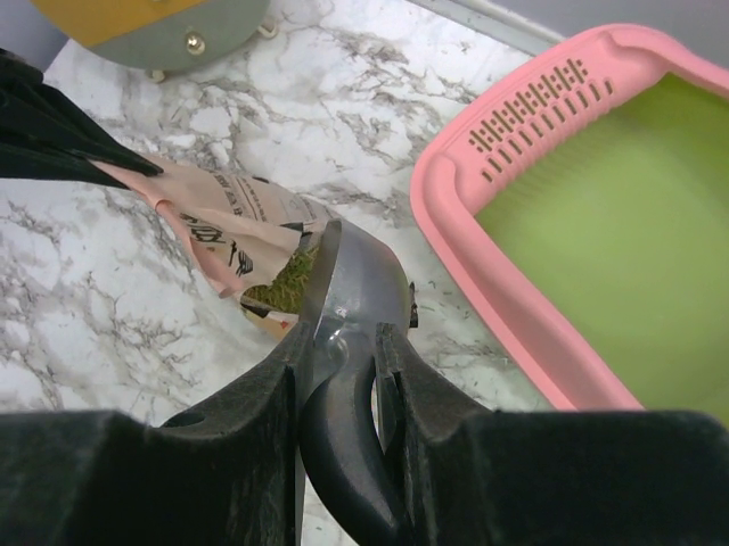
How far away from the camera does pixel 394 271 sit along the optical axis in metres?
0.195

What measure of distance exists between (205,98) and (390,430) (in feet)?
1.827

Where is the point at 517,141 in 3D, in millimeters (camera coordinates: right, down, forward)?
(131, -116, 388)

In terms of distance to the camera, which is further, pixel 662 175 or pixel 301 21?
pixel 301 21

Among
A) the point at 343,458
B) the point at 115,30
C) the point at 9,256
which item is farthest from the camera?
the point at 9,256

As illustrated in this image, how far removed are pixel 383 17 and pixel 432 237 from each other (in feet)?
1.034

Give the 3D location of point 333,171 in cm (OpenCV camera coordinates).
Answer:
(-3.8, -11.7, 50.7)

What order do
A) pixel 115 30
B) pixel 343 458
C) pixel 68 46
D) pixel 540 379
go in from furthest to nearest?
pixel 68 46 → pixel 115 30 → pixel 540 379 → pixel 343 458

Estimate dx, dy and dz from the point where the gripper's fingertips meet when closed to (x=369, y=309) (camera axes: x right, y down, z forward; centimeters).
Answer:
(0.8, -0.5, 2.5)

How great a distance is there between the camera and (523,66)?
0.402m

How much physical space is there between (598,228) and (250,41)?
1.527 feet

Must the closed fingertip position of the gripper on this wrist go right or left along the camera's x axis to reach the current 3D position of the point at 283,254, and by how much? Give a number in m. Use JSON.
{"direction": "left", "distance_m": 0.041}

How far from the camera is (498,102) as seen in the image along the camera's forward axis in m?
0.391

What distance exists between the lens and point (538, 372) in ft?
1.167

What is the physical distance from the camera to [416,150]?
496 mm

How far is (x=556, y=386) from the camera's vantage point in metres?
0.351

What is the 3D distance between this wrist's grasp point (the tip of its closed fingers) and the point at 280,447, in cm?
6.9

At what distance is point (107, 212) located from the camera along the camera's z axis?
1.789ft

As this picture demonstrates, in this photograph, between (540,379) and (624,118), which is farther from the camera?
(624,118)

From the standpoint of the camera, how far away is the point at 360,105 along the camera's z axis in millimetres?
517

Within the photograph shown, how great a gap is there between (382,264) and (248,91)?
445mm

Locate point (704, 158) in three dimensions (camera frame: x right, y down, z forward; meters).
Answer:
(0.322, -0.111, 0.422)

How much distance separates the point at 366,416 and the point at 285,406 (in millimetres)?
27

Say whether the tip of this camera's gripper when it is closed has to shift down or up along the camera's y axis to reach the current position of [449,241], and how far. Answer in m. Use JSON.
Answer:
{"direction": "up", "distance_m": 0.046}

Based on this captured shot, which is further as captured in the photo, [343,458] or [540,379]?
[540,379]

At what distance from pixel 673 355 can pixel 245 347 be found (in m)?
0.424

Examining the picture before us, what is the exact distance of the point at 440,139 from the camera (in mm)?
404
